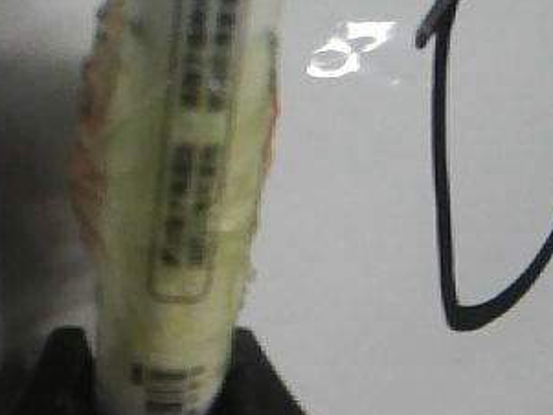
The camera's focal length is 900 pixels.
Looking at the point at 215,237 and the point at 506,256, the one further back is the point at 506,256.
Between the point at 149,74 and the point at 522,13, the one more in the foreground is the point at 149,74.
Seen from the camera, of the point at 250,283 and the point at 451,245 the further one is the point at 451,245.
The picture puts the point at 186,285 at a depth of 83 mm.
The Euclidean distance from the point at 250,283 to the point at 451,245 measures 48 mm.
